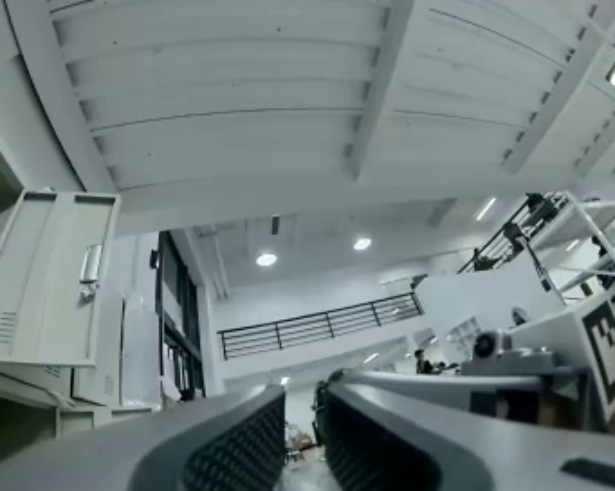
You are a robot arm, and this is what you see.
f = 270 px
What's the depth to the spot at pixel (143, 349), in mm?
1114 millimetres.
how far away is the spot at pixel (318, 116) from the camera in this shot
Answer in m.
1.709 metres.
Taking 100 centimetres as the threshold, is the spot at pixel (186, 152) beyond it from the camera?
Yes.
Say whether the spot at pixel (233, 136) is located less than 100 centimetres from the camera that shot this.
No.
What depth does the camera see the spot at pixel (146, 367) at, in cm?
110.8 centimetres.
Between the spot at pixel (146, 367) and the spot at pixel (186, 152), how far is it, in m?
1.314 metres.
